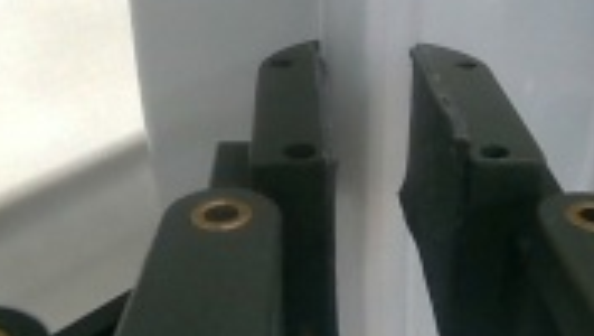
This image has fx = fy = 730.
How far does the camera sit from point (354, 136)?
~4.6 in

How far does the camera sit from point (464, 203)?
~3.1 in

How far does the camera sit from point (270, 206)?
~2.9 in

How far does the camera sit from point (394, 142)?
~4.6 in

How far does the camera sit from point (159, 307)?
~2.4 in

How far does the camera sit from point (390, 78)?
~4.5 in

